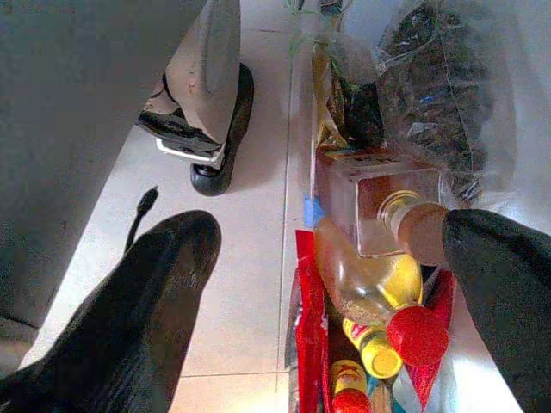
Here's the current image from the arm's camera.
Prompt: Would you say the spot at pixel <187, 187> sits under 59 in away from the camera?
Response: Yes.

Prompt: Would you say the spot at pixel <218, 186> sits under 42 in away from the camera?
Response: Yes.

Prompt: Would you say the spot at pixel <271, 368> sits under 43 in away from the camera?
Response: Yes.

